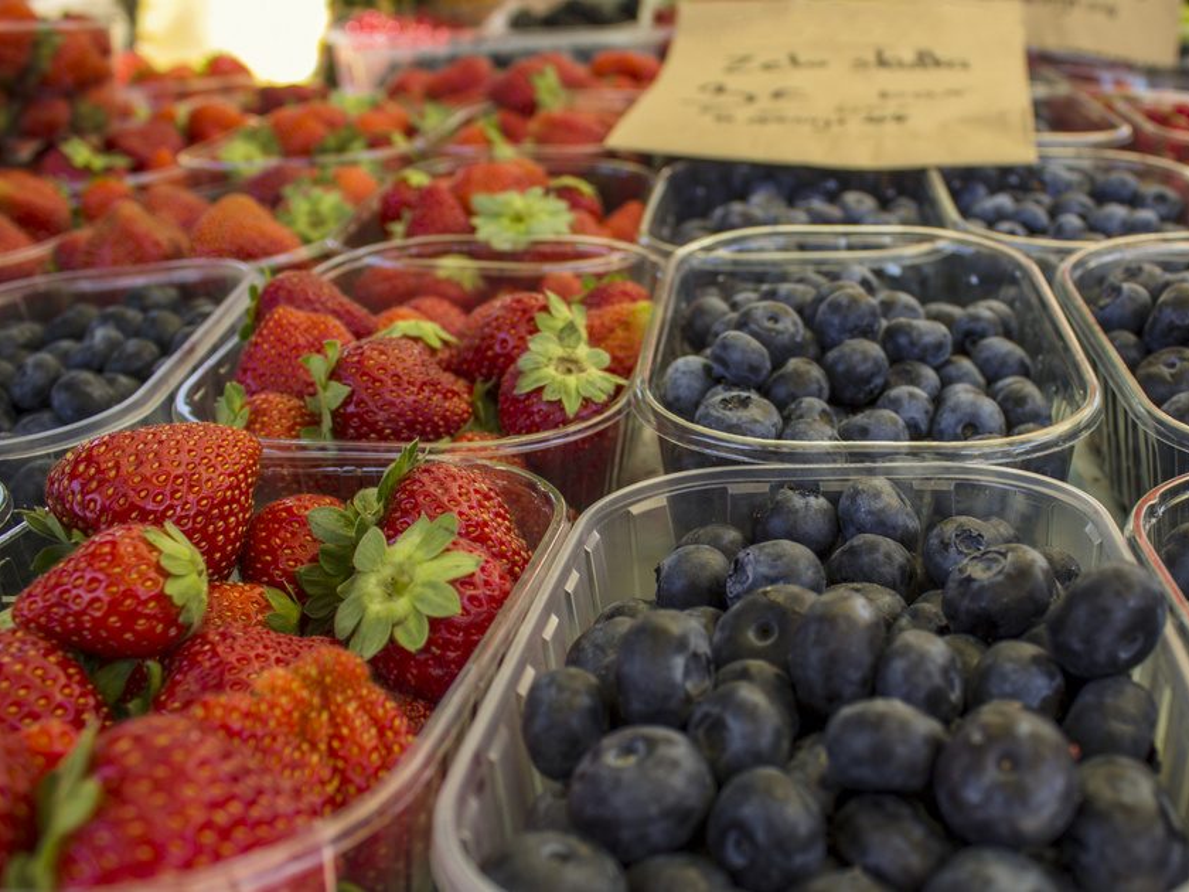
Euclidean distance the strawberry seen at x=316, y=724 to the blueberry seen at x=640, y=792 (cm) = 5
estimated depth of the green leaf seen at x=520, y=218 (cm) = 38
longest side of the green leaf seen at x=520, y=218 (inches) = 1
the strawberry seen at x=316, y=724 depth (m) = 0.19
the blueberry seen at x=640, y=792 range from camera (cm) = 18
